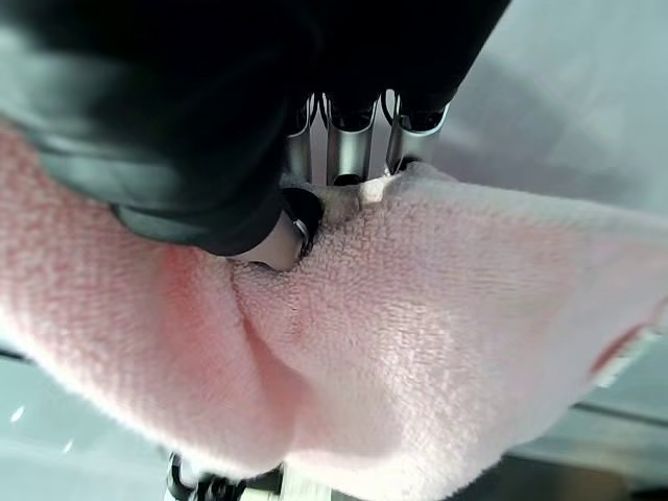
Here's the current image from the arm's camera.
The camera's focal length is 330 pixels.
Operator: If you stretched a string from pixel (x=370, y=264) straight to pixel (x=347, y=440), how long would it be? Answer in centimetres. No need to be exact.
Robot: 8
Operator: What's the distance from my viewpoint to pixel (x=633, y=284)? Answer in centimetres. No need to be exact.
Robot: 14
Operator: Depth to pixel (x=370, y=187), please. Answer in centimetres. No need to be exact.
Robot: 11
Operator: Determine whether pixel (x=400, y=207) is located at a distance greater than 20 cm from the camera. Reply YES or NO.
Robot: NO
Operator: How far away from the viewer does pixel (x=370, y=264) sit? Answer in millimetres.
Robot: 97
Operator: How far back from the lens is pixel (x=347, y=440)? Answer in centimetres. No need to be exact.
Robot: 13
